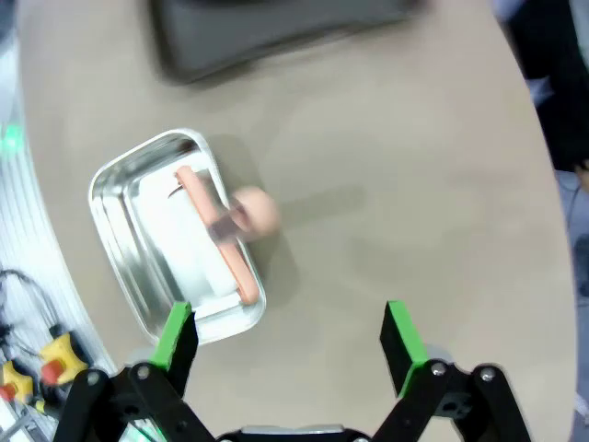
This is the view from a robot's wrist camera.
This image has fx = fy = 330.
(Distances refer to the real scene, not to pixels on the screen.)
line length the spot at (290, 199) to the spot at (176, 205) = 110 mm
camera depth of the spot at (263, 80) = 314 mm
lens-to-spot at (343, 333) distance = 342 mm
viewer distance to the spot at (479, 294) = 330 mm
the spot at (176, 205) distance from viewpoint = 289 mm
the spot at (321, 45) depth (from camera) = 307 mm
camera-to-spot at (290, 199) distance = 328 mm
estimated depth of the spot at (267, 109) = 318 mm
